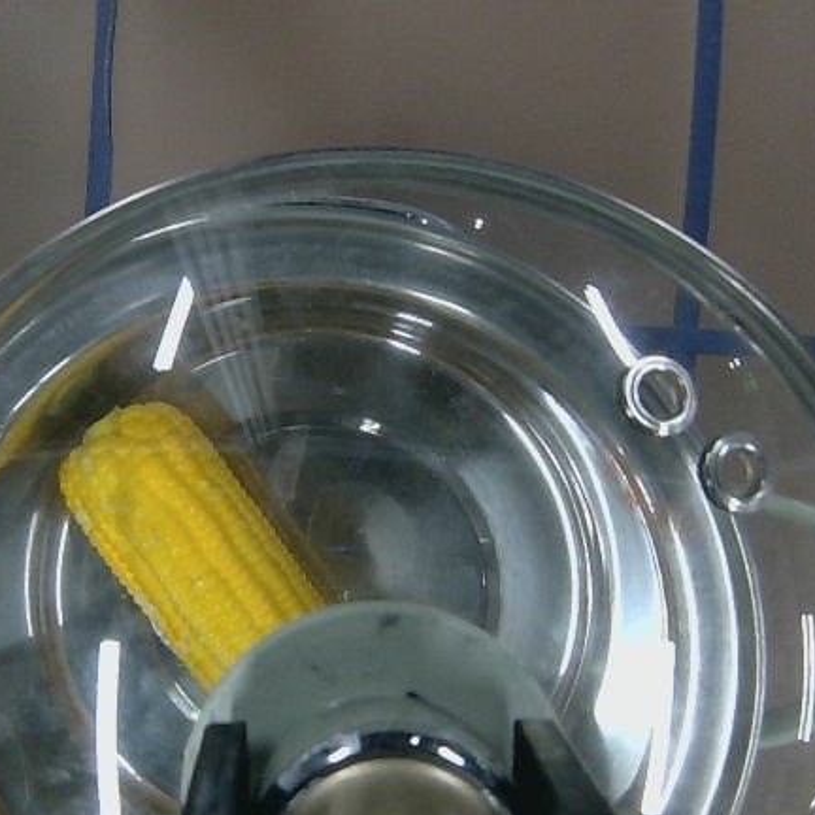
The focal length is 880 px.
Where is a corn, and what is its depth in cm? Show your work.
Pixel: (157, 500)
Edge pixels: (119, 580), (242, 489)
Size in the image = sqrt((242 - 119)^2 + (580 - 489)^2) = 153 px
True size: about 4.7 cm
Depth = focal length * true size / size in the image = 880 * 4.7 / 153 = 27.0 cm
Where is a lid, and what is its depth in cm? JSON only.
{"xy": [691, 461], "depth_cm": 23.2}
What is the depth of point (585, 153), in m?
0.34
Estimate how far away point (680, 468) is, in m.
0.23
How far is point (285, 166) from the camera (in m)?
0.21
